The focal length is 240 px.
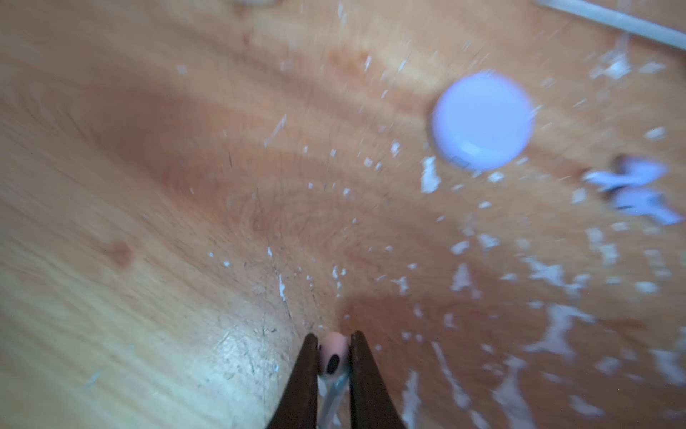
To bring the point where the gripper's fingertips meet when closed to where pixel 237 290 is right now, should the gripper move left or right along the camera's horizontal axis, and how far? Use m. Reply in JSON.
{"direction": "left", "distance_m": 0.050}

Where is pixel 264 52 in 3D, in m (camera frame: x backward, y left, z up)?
(-0.155, 0.045, 0.094)

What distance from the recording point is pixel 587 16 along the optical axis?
15.8 centimetres

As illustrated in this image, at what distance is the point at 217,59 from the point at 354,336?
0.171 meters

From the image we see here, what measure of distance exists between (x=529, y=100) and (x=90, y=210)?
0.869ft

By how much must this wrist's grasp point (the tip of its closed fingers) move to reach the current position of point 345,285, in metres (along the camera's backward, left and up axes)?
(-0.031, -0.007, 0.012)

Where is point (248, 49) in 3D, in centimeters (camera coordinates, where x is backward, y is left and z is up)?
(-15.6, 5.6, 9.6)

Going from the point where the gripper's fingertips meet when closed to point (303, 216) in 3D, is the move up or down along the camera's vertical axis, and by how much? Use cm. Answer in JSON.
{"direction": "up", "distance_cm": 4.6}

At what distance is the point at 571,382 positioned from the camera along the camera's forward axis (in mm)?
115

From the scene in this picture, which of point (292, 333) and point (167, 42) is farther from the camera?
point (167, 42)

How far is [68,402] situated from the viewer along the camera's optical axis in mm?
116

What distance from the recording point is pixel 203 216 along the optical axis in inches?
5.27

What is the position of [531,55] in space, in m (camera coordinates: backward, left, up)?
(-0.153, -0.125, 0.090)

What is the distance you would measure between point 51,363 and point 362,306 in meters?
0.157

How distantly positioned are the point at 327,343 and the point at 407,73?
0.149 m

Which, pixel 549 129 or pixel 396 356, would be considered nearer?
pixel 396 356

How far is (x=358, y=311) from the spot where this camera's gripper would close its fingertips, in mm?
31

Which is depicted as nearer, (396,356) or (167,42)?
(396,356)

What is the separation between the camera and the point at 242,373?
117 millimetres

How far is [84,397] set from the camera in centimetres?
11.6

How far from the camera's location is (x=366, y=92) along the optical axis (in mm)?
149

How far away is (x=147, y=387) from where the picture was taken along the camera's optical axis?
0.117m

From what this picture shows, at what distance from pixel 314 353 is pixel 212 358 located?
2.81 inches

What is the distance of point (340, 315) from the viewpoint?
12.2 cm

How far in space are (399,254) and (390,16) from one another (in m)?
0.146
